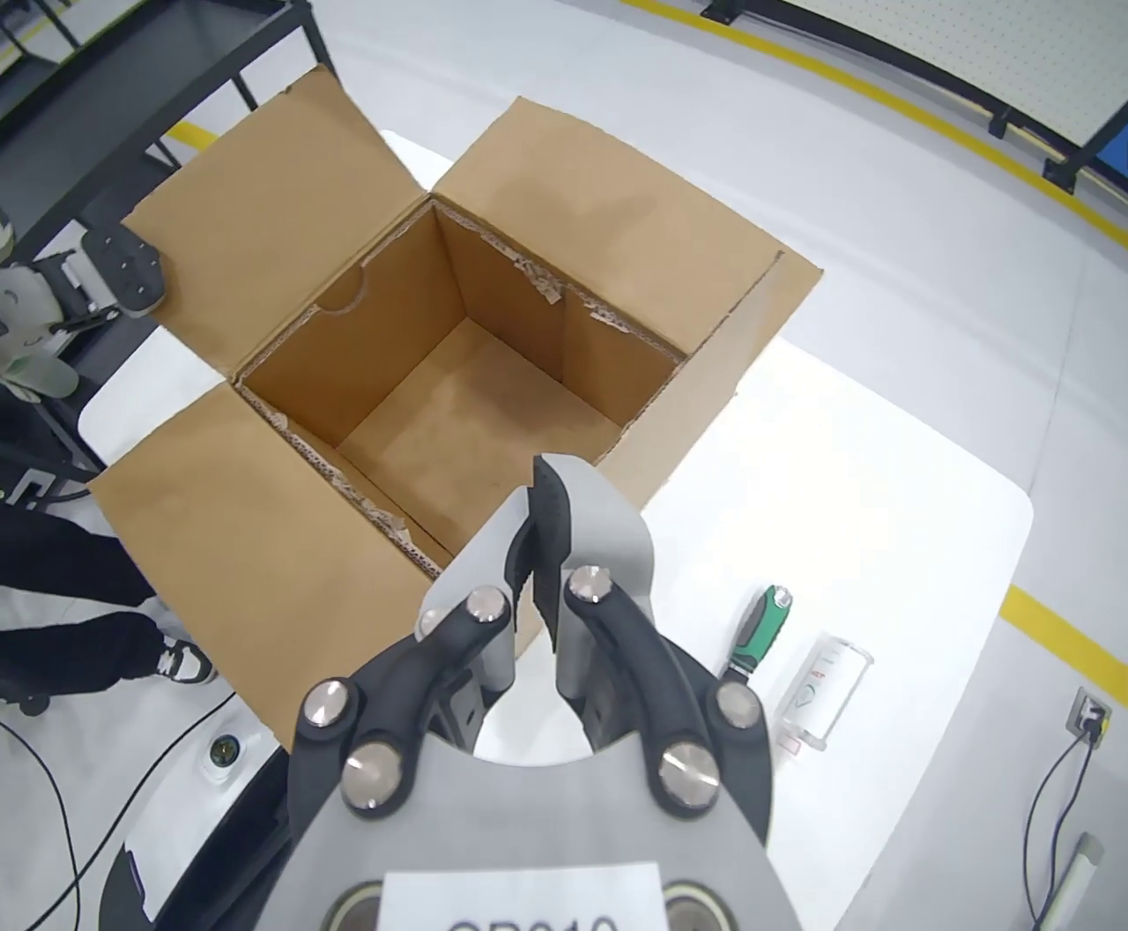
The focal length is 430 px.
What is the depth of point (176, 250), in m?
0.300
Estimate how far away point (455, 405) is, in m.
0.468
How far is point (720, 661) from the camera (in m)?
0.397
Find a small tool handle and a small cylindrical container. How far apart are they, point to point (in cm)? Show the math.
Small tool handle: at (761, 621), depth ~ 38.3 cm
Small cylindrical container: at (822, 691), depth ~ 35.9 cm
Gap in the image plane ~ 6.9 cm
Depth gap = 38.3 - 35.9 = 2.4 cm
Straight-line distance = sqrt(gap in the image plane**2 + depth gap**2) = sqrt(6.9**2 + 2.4**2) = 7.3 cm
